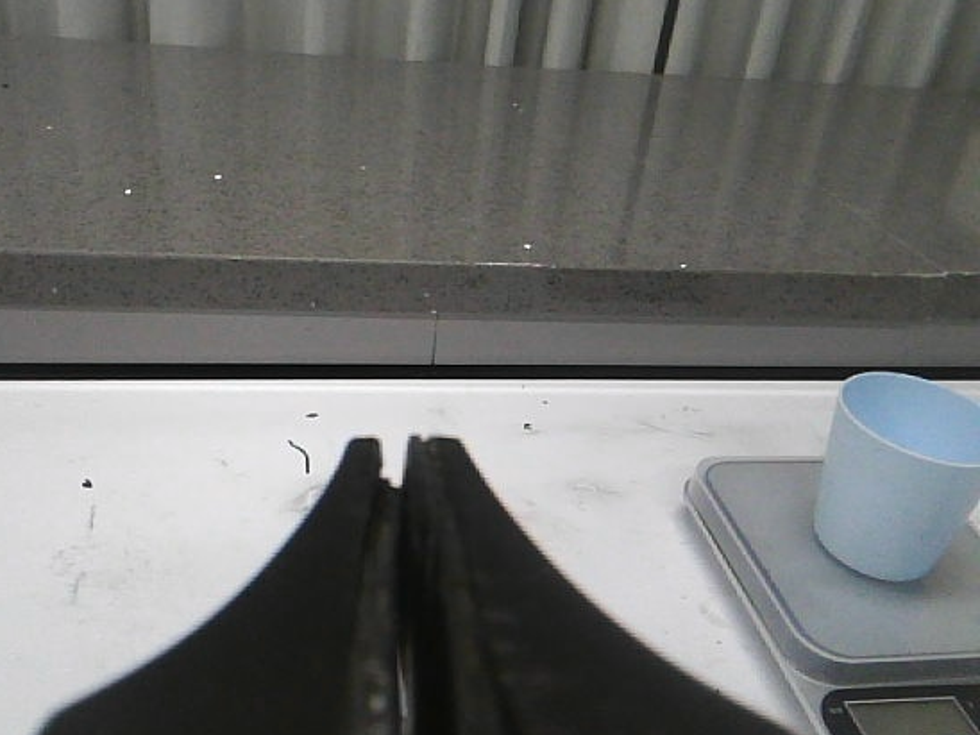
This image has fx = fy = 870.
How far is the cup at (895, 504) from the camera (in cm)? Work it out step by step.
Real size ≈ 10.2 cm
Edges: (879, 580), (923, 379)
Apparent size = √((923 − 879)² + (580 − 379)²) = 206 px
Depth = focal length × real size / apparent size = 870 × 10.2 / 206 = 43.1 cm
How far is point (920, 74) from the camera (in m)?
1.212
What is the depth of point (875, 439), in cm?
39.9
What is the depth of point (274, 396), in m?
0.606
